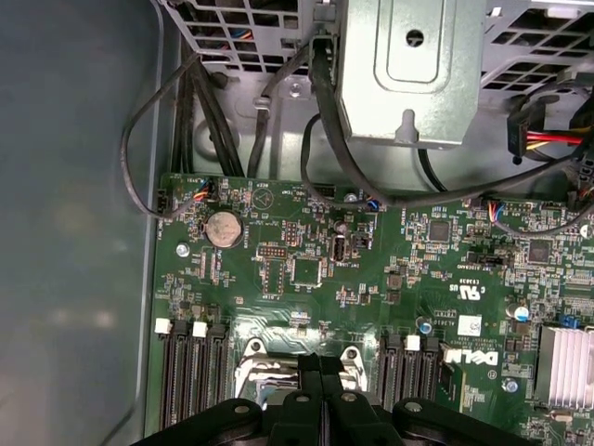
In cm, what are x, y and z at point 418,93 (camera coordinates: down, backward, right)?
(-4.7, -12.8, 4.2)

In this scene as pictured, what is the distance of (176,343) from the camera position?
211mm

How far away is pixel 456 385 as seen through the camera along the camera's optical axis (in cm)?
18.4

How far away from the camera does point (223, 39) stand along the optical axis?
177 mm

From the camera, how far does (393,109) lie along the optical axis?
5.03 inches

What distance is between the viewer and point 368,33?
5.00 inches

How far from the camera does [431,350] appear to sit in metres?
0.193

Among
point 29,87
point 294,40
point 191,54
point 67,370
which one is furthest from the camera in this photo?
point 191,54

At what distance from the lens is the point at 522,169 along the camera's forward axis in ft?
0.725

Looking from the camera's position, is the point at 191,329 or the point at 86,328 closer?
the point at 86,328

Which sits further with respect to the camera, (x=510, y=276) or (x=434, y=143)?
(x=510, y=276)

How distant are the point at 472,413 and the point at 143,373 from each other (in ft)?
0.634

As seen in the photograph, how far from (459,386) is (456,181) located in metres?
0.116

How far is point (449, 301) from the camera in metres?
0.211

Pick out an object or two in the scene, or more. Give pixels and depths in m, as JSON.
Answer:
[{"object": "socket", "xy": [277, 365], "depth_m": 0.206}, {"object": "metal drive cage", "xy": [407, 75], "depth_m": 0.127}]

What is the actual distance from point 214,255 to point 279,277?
1.56 inches

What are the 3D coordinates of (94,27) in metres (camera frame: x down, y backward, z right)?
(-0.079, -0.142, -0.079)

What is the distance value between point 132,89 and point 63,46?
0.167 feet
